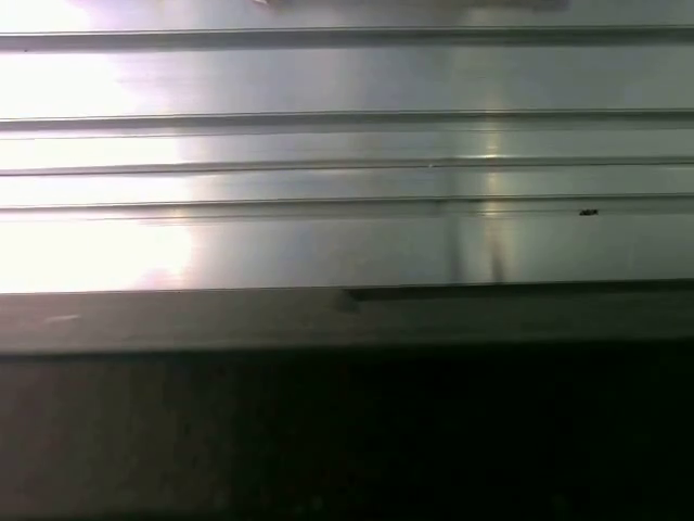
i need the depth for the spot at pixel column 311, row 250 I'd estimate 23.1 centimeters.
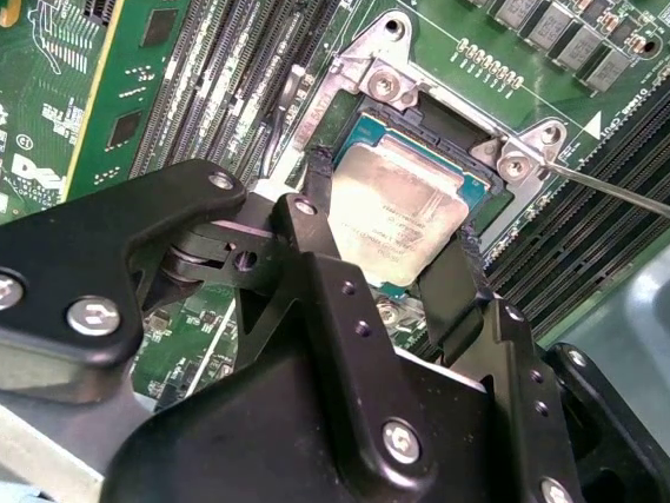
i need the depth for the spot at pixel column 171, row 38 I'd estimate 12.2 centimeters.
